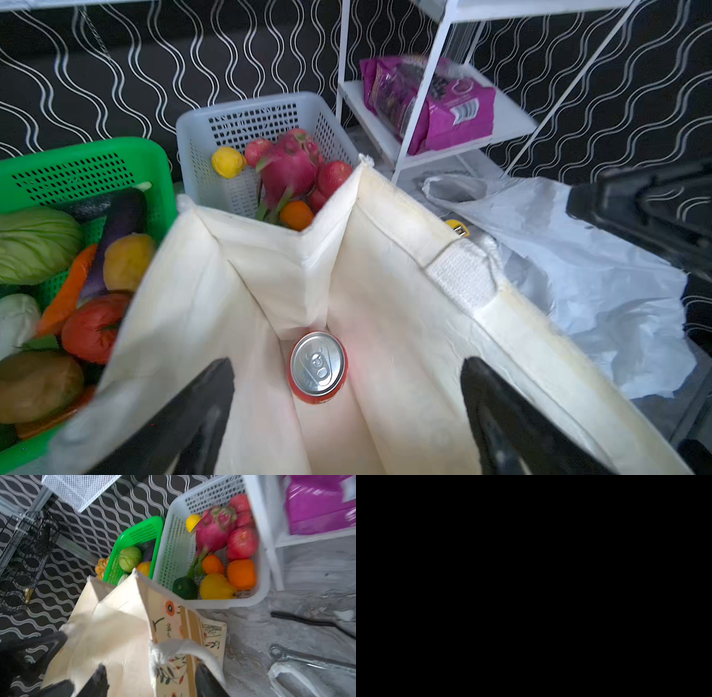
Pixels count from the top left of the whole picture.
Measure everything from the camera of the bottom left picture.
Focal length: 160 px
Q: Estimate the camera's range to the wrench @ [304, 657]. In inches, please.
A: ~12.6 in
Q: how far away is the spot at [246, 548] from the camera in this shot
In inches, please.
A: ~13.7 in
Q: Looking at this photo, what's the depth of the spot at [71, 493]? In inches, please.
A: ~14.2 in
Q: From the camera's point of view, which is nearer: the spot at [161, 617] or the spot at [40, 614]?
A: the spot at [161, 617]
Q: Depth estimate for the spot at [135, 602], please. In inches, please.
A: ~8.5 in
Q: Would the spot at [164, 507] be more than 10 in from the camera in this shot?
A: yes
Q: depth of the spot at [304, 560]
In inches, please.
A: ~14.9 in
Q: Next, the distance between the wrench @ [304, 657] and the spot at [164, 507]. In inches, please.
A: ~20.4 in
